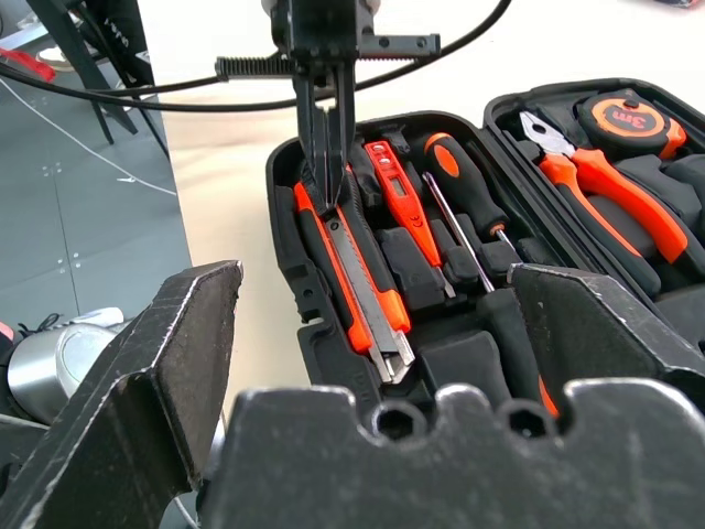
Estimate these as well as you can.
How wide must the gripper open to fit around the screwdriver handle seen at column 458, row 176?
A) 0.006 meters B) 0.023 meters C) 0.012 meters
B
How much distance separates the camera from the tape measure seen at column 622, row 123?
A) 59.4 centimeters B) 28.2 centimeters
B
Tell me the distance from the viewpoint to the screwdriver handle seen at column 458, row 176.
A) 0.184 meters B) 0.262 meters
B
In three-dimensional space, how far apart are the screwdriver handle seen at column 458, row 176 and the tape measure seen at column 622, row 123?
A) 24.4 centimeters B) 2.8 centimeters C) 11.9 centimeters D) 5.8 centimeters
C
